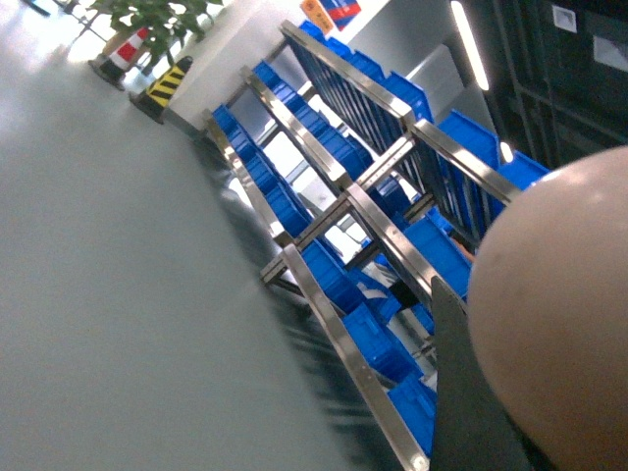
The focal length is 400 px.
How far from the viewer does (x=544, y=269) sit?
3.08 inches

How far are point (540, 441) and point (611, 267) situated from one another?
0.037 metres

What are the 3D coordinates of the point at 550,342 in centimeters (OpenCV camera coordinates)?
(4.4, 1.9, 7.5)

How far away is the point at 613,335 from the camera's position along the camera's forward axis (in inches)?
2.74

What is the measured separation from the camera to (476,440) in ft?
0.257

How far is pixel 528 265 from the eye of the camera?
81 mm

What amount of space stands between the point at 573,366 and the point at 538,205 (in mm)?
34

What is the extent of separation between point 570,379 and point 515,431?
0.052 feet

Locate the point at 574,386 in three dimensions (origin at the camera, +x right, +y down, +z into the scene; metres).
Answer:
(0.046, 0.026, 0.073)

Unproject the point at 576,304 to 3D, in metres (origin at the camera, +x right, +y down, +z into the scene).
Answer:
(0.047, 0.011, 0.073)

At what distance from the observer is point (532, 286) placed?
7.9cm

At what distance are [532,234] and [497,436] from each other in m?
0.042

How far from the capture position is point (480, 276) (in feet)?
0.301

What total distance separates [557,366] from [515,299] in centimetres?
1.4

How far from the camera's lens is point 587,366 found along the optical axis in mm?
72

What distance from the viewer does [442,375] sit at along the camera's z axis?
9.7 cm

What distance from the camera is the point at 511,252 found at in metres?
0.086

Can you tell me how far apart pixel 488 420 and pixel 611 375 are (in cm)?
2.5
